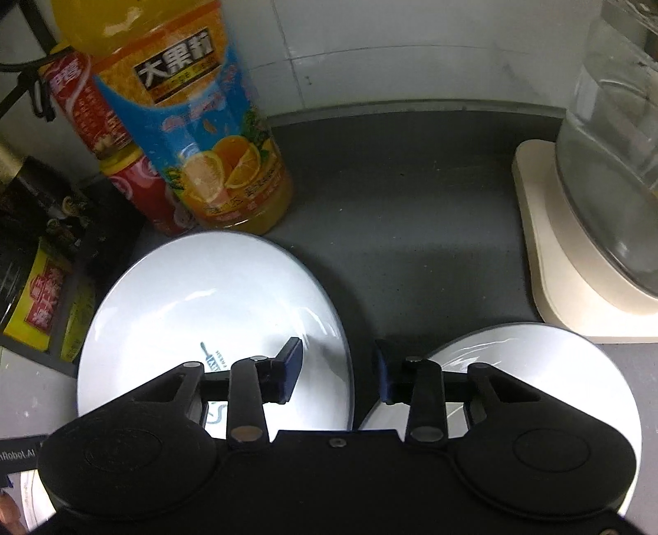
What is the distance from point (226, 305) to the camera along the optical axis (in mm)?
185

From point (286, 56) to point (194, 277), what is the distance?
0.547 ft

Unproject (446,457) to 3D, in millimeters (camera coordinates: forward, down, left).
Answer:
(49, 36, -21)

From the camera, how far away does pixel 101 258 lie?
0.671 ft

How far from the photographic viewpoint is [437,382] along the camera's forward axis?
0.262 ft

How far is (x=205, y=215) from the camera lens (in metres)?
0.19

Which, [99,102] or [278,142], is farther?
[278,142]

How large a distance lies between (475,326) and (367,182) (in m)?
0.13

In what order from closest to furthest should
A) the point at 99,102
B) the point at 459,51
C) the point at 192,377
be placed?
1. the point at 192,377
2. the point at 99,102
3. the point at 459,51

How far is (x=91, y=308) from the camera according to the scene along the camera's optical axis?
18.8 centimetres

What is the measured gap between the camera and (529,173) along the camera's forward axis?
0.594 ft

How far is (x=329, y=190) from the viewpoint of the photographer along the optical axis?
0.765 feet

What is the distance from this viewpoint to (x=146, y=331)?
0.18 meters

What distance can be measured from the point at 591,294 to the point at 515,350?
66 mm

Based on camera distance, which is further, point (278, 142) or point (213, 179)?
point (278, 142)

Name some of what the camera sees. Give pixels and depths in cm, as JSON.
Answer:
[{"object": "orange juice bottle", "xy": [205, 136], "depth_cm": 13.8}, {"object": "red can", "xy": [139, 185], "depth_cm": 18.5}]

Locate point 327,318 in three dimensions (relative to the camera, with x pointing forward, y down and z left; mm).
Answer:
(147, 22, 5)

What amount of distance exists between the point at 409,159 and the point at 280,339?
17.2cm
